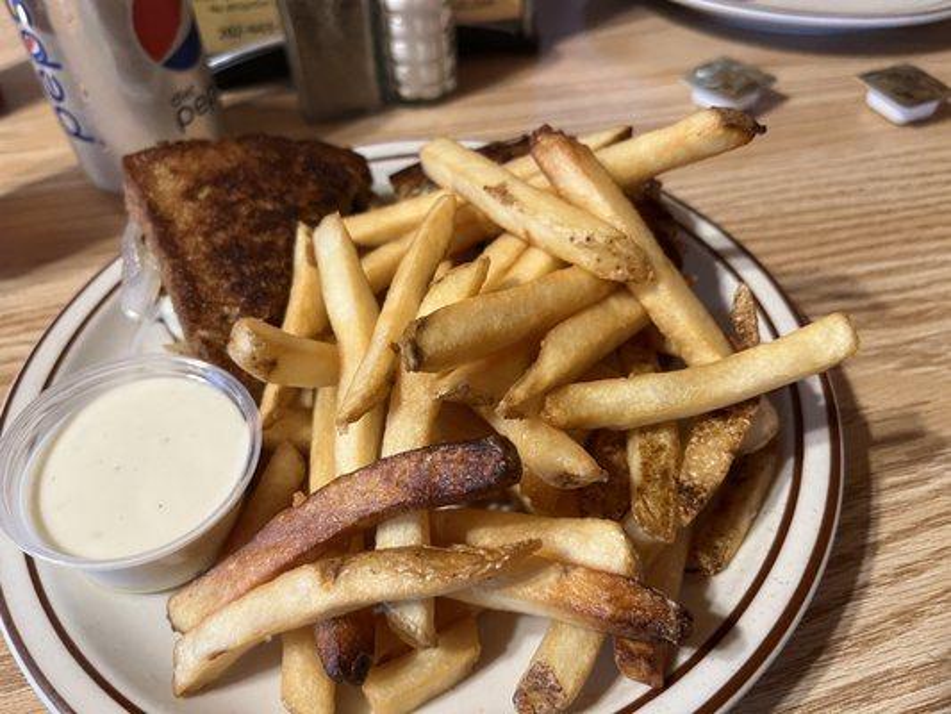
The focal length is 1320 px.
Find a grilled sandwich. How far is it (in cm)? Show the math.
Position in the image: (234, 224)
Edges: (168, 293), (314, 141)
Size in pixels = sqrt((314 - 168)^2 + (293 - 141)^2) = 211 px
Real size: about 6.6 cm
Depth = focal length * real size / size in pixels = 1320 * 6.6 / 211 = 41.3 cm
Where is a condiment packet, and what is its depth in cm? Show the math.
Position in the image: (728, 84)
Edges: (686, 81), (773, 83)
Size in pixels = sqrt((773 - 686)^2 + (83 - 81)^2) = 87 px
Real size: about 3.6 cm
Depth = focal length * real size / size in pixels = 1320 * 3.6 / 87 = 54.6 cm
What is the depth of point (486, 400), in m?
0.328
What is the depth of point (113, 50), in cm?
45.6
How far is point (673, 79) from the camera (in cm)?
56.5
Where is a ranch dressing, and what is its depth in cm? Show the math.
Position in the image: (138, 468)
Edges: (36, 525), (238, 411)
Size in pixels = sqrt((238 - 36)^2 + (525 - 411)^2) = 232 px
Real size: about 6.2 cm
Depth = focal length * real size / size in pixels = 1320 * 6.2 / 232 = 35.3 cm
